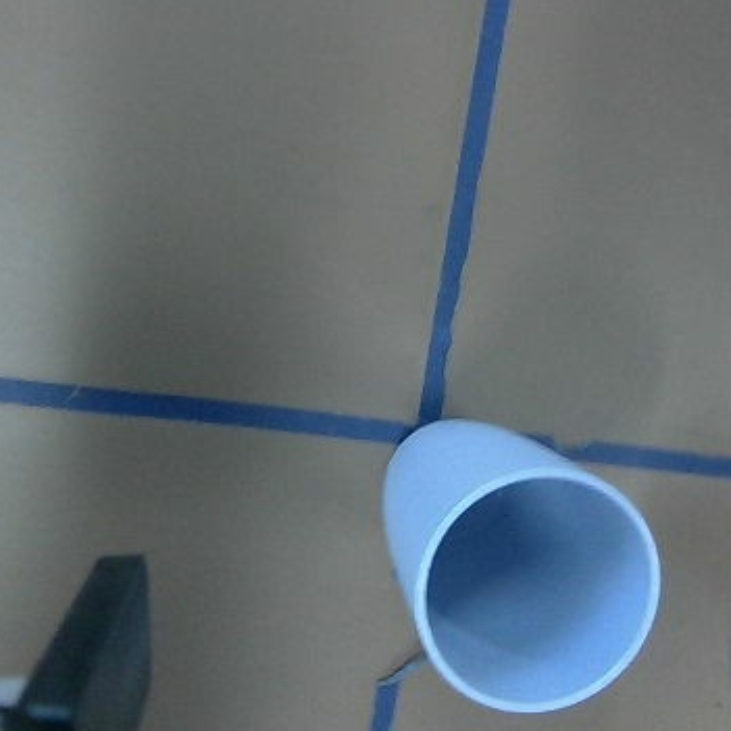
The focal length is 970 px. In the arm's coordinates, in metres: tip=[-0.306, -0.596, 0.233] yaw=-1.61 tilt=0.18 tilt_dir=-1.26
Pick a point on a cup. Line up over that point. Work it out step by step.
Cup: at (527, 563)
Spot straight below the gripper: (300, 354)
Gap right in the image ~ 0.083 m
Gap up in the image ~ -0.081 m
Image right, in the arm's axes = (cos(yaw), sin(yaw)) = (cos(-1.61), sin(-1.61)) = (-0.039, -0.999)
Image up, in the arm's axes = (-sin(yaw), cos(yaw)) = (0.999, -0.039)
Move = gap right * image right + gap up * image up = 0.083 * (-0.039, -0.999) + (-0.081) * (0.999, -0.039) = (-0.084, -0.080) m
Target = tip + move = (-0.306, -0.596) + (-0.084, -0.080) = (-0.390, -0.676) m
Length of the move = sqrt((-0.084)**2 + (-0.080)**2) = 0.116 m
Lined up to begin with (within 0.02 m)? 0.116 >= 0.02, so no
